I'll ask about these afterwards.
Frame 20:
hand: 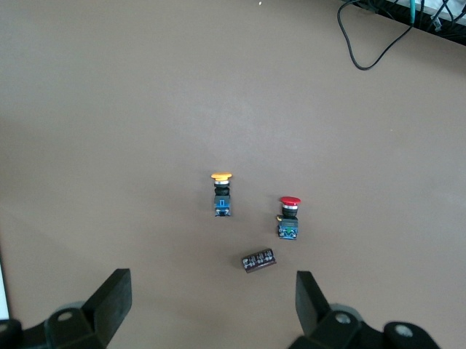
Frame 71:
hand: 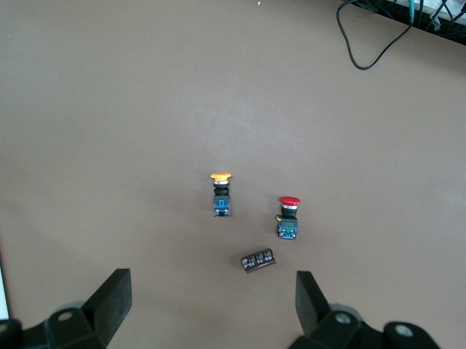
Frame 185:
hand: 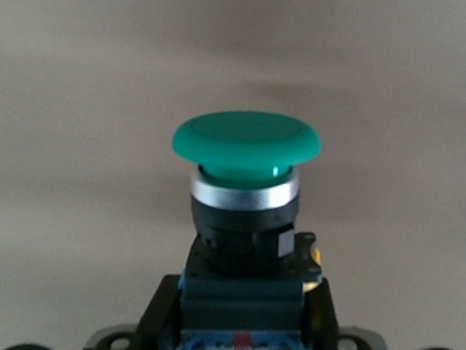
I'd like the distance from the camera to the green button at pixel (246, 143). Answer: The green button at pixel (246, 143) sits about 5.3 inches away.
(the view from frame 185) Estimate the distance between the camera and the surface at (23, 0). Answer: Close to 8.6 inches.
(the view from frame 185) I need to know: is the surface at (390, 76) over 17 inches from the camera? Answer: no
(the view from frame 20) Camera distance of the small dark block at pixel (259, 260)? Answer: About 21.1 inches.
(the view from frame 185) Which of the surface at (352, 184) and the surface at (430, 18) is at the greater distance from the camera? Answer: The surface at (352, 184) is further.
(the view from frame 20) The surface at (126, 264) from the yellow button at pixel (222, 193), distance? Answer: Roughly 9.8 inches.
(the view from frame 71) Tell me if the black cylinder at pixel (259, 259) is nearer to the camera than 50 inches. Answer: yes
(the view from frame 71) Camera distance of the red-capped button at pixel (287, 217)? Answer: It's about 21.1 inches away.
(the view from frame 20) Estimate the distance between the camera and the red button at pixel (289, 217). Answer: About 21.1 inches from the camera.
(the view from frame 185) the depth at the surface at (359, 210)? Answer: The depth is 10.0 inches.
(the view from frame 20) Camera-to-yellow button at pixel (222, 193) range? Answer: Close to 20.7 inches.
